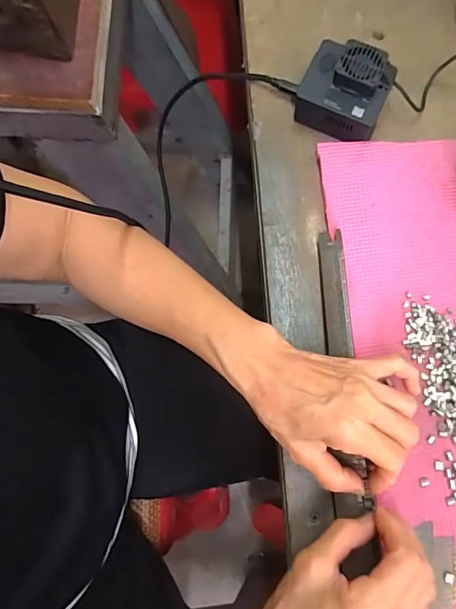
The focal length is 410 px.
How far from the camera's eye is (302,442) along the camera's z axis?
270 millimetres

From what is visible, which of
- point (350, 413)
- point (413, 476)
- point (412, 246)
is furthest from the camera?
point (412, 246)

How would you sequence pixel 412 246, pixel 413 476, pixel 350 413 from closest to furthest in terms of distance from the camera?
1. pixel 350 413
2. pixel 413 476
3. pixel 412 246

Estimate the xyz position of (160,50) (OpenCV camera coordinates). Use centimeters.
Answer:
(-9.8, -41.0, 73.0)

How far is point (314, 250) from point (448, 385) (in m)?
0.165

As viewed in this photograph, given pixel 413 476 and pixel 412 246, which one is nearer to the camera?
pixel 413 476

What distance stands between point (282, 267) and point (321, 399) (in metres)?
0.144

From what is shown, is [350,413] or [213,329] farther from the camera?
[213,329]

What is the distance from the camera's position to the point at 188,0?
1.143 metres

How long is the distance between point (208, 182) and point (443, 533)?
100.9 centimetres

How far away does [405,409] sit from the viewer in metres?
0.270

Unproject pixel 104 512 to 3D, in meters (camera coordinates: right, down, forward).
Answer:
(-0.109, 0.197, 0.390)

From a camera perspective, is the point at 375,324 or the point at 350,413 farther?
the point at 375,324

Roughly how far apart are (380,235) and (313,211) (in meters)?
0.066

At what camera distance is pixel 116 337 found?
1.738ft

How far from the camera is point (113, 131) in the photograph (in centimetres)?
52.3

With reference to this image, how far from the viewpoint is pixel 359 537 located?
0.823 ft

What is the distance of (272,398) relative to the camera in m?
0.272

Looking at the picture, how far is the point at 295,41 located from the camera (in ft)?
1.428

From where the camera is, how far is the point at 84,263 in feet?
1.087

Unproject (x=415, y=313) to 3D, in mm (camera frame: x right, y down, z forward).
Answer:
(164, 10, 328)

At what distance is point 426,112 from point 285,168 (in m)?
0.158

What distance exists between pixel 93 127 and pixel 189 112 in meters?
0.431
